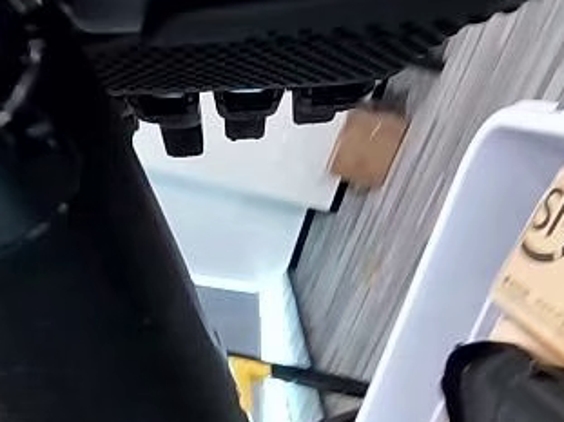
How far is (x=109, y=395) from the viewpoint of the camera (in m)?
0.056

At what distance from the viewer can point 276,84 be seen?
78 mm

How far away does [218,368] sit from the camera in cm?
6.5

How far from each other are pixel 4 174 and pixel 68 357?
0.065ft

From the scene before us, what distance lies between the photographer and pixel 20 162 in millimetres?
48

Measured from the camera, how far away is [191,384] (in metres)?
0.060

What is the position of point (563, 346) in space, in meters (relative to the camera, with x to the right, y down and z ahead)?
(0.230, 0.115, 0.486)

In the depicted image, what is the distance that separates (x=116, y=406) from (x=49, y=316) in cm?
1.3

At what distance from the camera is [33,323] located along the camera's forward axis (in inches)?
2.04

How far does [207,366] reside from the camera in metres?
0.063

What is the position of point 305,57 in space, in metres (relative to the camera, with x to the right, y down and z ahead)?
(0.002, -0.018, 0.070)

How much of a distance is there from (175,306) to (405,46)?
0.039 metres

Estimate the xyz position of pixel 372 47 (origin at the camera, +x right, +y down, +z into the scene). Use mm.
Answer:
(10, -18, 69)

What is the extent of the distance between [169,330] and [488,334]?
0.605 m

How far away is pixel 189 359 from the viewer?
0.060 meters

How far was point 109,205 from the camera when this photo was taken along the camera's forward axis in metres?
0.054
